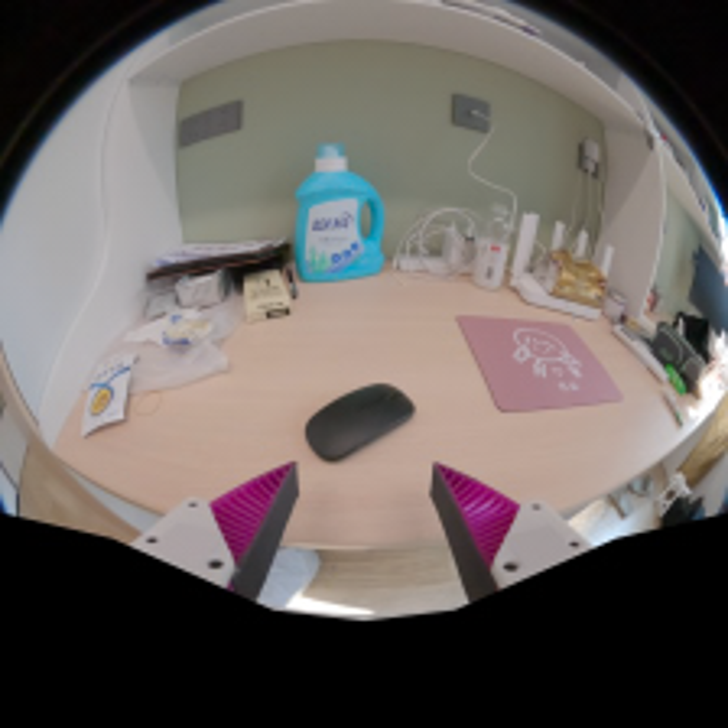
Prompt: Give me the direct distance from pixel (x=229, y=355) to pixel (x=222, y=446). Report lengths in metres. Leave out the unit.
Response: 0.153

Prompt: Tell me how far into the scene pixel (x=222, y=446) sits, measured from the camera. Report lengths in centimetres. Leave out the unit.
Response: 25.0

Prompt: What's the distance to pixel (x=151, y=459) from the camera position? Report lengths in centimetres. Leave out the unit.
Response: 22.3

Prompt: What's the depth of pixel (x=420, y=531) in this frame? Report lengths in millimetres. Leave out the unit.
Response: 195

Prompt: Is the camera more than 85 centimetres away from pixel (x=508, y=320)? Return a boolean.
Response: False

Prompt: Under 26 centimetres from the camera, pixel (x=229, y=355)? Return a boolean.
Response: False

